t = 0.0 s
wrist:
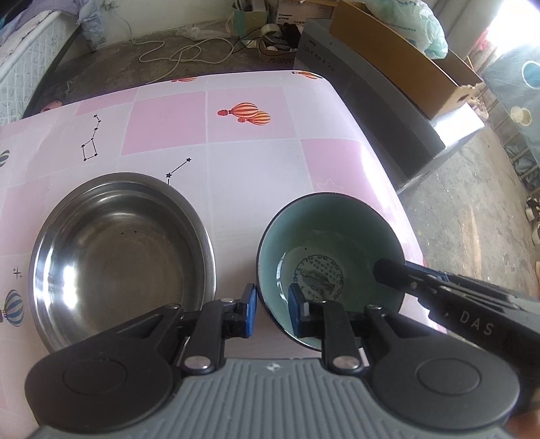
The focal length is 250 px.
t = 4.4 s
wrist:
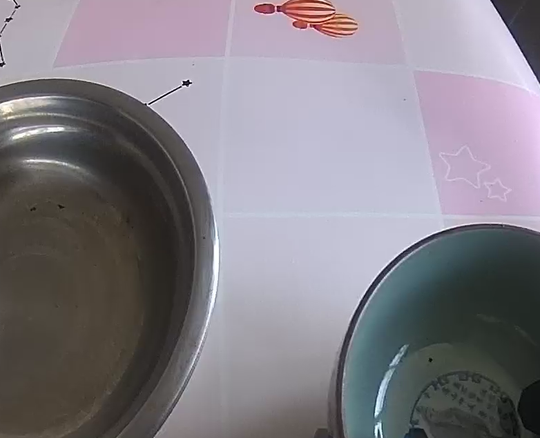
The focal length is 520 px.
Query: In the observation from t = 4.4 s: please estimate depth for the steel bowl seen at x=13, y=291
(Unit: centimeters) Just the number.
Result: 19.9
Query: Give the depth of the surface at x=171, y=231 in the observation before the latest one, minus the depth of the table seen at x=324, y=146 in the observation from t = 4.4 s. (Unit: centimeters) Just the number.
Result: -5.4
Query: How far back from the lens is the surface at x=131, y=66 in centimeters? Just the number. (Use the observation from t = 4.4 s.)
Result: 27.1
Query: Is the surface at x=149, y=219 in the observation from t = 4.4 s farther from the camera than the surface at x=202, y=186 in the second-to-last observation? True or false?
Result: False.
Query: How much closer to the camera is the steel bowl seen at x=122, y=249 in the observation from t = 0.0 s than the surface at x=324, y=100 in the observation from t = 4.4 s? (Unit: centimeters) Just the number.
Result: 6.8
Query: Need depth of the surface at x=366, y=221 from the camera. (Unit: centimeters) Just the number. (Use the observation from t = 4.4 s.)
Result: 23.0
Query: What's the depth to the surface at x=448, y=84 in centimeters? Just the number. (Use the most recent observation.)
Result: 28.0
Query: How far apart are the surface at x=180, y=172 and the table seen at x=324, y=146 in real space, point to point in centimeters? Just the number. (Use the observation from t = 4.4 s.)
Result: 9.0
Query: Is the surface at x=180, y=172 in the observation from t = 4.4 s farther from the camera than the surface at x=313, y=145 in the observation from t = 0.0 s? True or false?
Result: False.
